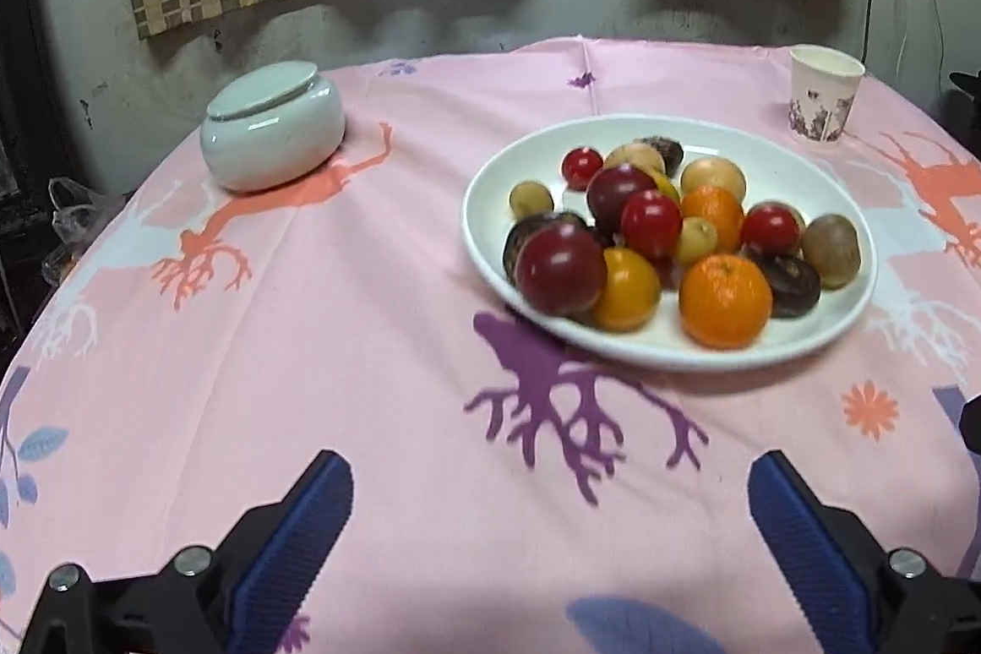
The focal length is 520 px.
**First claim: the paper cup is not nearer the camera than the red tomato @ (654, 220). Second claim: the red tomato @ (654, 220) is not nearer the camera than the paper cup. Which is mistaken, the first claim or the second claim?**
the second claim

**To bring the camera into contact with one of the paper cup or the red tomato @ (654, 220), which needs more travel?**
the paper cup

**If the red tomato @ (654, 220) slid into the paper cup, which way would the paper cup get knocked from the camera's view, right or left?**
right

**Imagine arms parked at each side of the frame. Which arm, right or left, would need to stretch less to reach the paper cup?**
right

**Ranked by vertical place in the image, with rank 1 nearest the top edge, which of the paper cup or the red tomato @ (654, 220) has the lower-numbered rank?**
the paper cup

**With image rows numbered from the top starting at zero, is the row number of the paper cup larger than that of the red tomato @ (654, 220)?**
no

